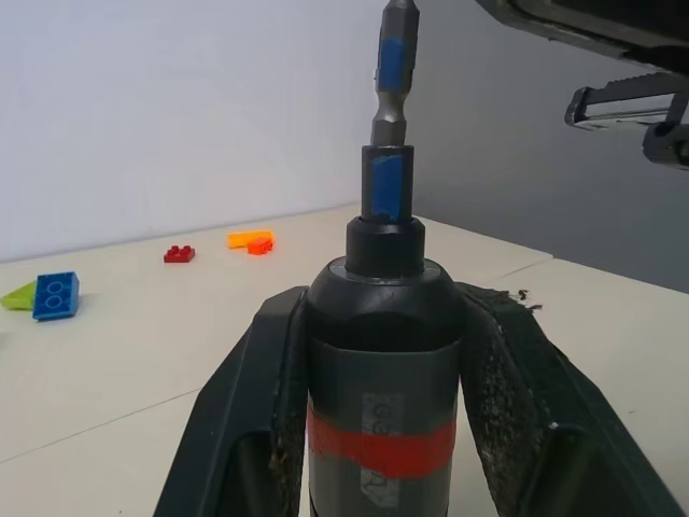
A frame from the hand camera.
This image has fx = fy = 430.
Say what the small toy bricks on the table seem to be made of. The small toy bricks seem to be made of plastic.
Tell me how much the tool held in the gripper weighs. Can't tell from the photo.
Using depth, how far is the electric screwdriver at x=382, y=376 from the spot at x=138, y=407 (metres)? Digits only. 0.262
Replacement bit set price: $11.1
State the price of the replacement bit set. The replacement bit set costs $11.1.
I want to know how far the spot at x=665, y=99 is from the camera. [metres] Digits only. 0.114
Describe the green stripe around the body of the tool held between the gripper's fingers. The stripe around the tool's body is red, not green.
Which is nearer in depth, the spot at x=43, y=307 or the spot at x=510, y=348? spot at x=510, y=348
